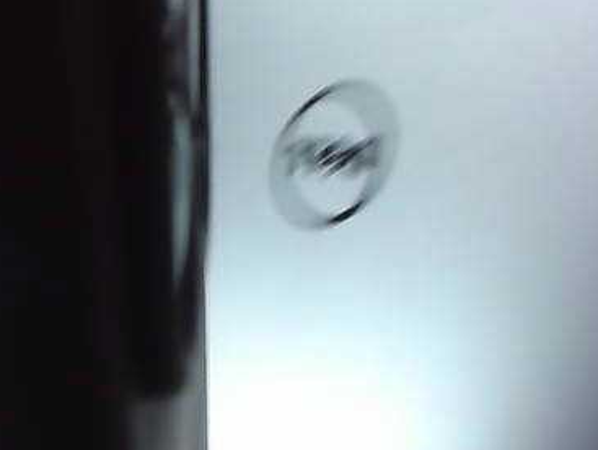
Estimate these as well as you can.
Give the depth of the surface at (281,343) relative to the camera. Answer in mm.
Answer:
The surface at (281,343) sits about 212 mm away.
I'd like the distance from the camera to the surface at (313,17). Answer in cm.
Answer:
About 22.6 cm.
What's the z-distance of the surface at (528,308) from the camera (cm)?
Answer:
The depth is 16.2 cm.
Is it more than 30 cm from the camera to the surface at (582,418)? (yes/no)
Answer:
no
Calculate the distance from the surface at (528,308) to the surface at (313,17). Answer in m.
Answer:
About 0.111 m apart.
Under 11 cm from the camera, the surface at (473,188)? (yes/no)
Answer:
no
